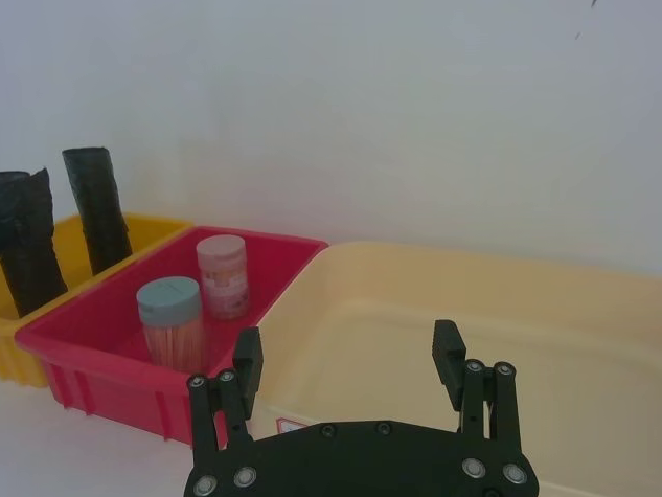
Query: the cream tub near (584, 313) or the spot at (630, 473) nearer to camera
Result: spot at (630, 473)
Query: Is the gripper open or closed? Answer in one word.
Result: Open
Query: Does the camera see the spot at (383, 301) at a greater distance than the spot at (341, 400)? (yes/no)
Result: yes
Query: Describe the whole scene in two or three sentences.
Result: Yellow, red and cream plastic bins stand side by side on a white surface in front of a pale wall. The yellow bin holds dark, tube-like objects, the red one holds two lidded containers, and no objects can be seen in the cream one. A black two-fingered gripper reaches in from the bottom of the view.
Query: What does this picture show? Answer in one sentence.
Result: A black robot gripper is in front of a row of colourful plastic bins, some of them with items inside, against a plain wall.
